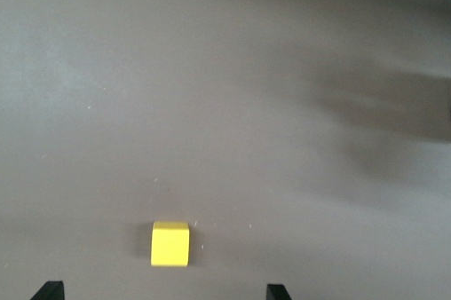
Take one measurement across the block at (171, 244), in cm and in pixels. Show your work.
Real size ≈ 5.2 cm
Edges: (151, 244), (190, 244)
Apparent size = 190 − 151 = 39 px
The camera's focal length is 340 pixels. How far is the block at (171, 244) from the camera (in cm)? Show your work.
Depth = focal length × real size / apparent size = 340 × 5.2 / 39 = 45.3 cm
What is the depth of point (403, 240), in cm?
52.0
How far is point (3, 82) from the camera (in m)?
0.488
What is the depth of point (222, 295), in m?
0.516
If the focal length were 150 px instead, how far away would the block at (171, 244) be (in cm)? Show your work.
Depth = focal length × real size / apparent size = 150 × 5.2 / 39 = 20.0 cm
